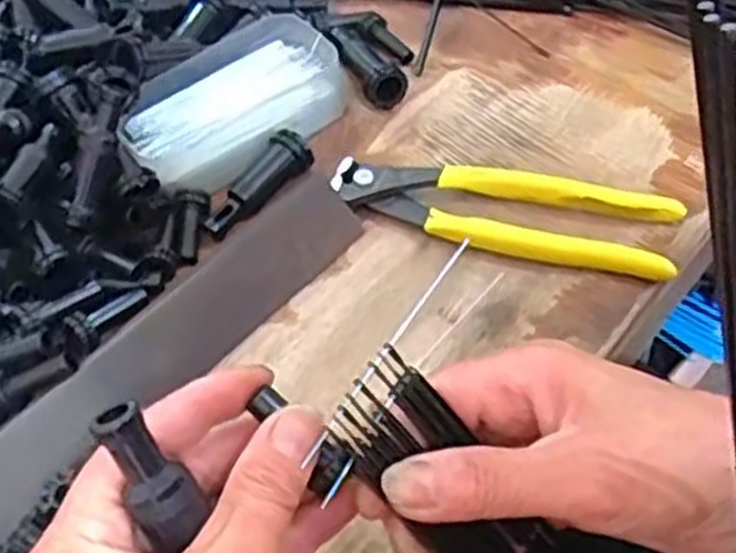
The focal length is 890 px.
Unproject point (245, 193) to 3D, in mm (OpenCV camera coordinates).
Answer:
(-61, -42, 448)

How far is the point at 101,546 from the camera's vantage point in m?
0.236

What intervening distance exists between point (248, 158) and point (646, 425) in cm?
27.6

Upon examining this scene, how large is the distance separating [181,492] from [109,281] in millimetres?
196

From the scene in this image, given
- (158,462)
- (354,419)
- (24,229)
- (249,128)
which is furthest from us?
(249,128)

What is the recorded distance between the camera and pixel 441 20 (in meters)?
0.537

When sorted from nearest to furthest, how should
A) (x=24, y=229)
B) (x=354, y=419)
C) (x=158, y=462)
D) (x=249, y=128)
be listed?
(x=158, y=462) < (x=354, y=419) < (x=24, y=229) < (x=249, y=128)

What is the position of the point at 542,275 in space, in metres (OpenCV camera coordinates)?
(0.081, 0.000, 0.411)

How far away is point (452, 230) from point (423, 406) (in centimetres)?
15.5

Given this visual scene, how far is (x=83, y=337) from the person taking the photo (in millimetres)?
396

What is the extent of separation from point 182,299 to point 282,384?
0.058m

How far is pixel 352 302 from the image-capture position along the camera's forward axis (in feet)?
1.372

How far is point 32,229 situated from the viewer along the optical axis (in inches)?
16.38

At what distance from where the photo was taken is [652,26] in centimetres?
50.4

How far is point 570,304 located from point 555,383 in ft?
0.415

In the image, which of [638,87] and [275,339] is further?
[638,87]

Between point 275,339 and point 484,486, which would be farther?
point 275,339

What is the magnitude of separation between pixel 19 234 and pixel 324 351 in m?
0.150

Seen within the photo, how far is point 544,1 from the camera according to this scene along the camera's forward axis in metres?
0.530

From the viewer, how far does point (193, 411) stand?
0.266 meters

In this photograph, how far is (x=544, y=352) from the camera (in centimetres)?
28.6

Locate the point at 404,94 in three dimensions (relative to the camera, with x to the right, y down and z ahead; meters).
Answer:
(0.021, -0.102, 0.495)

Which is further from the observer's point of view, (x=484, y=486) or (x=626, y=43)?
(x=626, y=43)
